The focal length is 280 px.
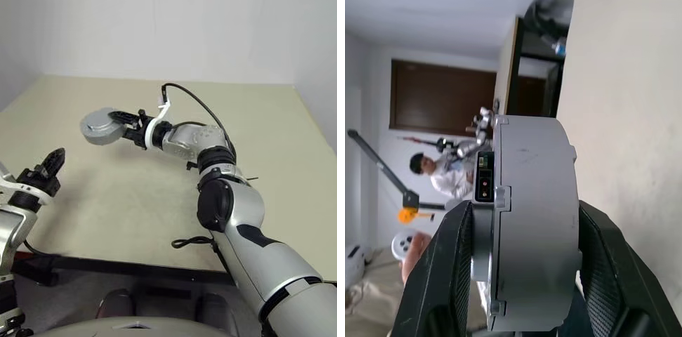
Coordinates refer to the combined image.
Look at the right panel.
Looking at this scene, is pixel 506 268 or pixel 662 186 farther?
pixel 662 186

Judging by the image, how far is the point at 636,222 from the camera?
1.062 ft

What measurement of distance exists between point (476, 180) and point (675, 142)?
0.244 metres

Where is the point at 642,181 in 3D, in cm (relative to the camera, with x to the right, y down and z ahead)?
(14.1, 1.4, 32.0)

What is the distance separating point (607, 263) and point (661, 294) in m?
0.013

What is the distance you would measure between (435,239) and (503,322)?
3.4cm

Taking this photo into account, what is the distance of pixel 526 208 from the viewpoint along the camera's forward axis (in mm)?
82

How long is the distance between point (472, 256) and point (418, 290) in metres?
0.030

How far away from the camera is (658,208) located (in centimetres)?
29.2

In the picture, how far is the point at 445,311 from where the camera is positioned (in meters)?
0.060

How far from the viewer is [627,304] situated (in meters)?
0.064

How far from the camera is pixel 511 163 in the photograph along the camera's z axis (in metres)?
0.089

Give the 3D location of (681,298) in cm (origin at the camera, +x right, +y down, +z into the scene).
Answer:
(14.6, 11.4, 25.7)

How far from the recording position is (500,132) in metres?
0.099

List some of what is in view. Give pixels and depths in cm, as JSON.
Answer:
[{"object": "closed motor housing", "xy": [535, 218], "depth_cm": 8.1}]

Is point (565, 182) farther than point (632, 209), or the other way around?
point (632, 209)

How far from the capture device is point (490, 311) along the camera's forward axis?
82 mm

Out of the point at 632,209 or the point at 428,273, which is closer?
the point at 428,273
